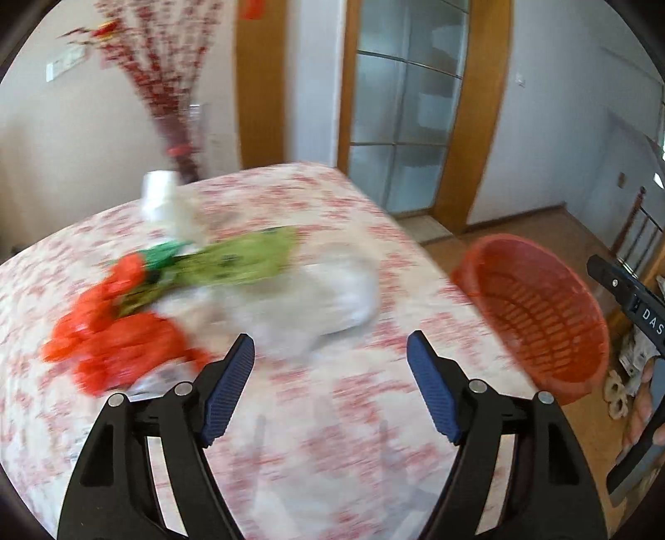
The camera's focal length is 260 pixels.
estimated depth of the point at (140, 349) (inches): 5.1
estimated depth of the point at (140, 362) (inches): 4.9
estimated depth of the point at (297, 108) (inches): 29.3
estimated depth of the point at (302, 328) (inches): 7.8
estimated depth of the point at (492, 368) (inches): 7.1
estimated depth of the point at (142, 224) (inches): 12.1
